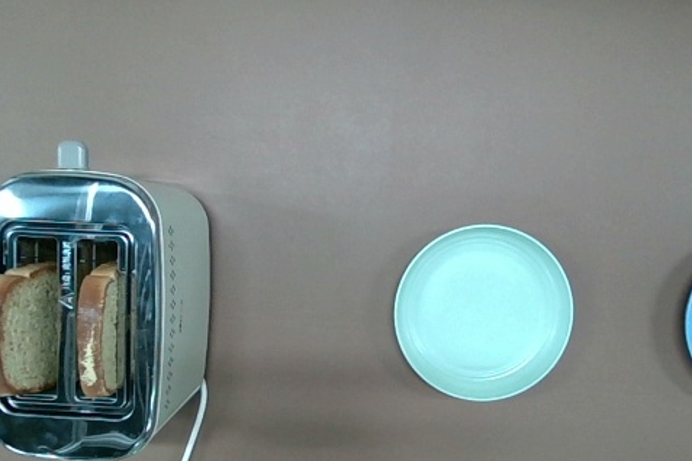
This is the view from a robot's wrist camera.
Q: Locate the mint plate and estimate the distance from the camera (cm).
A: column 482, row 312, 64.0 centimetres
Q: Is there a silver toaster in view?
A: yes
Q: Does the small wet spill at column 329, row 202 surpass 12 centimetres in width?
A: I don't see the small wet spill anywhere in the frame.
